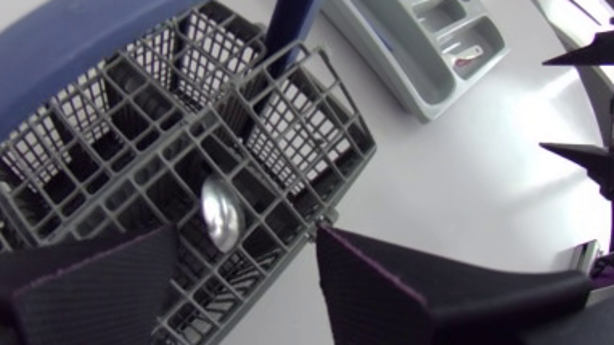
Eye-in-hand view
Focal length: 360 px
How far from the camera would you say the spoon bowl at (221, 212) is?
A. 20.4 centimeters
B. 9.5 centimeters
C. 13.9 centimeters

C. 13.9 centimeters

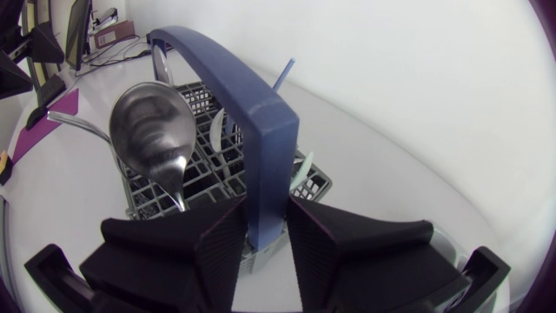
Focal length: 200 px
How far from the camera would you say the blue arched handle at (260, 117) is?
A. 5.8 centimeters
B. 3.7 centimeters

A. 5.8 centimeters

